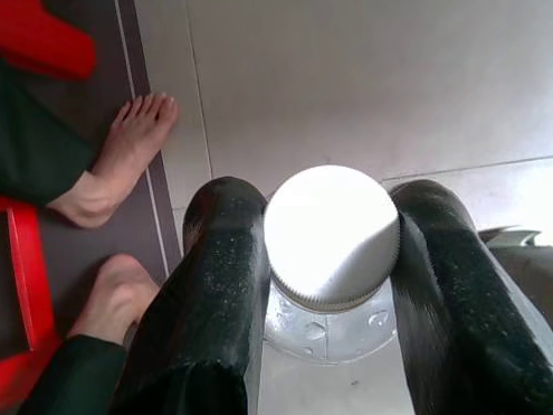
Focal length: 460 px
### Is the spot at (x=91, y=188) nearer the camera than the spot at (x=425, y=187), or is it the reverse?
spot at (x=425, y=187)

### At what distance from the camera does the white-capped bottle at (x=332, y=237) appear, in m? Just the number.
0.086

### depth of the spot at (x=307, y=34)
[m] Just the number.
0.655

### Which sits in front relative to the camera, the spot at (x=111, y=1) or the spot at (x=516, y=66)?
spot at (x=516, y=66)

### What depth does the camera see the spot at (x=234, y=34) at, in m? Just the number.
0.680

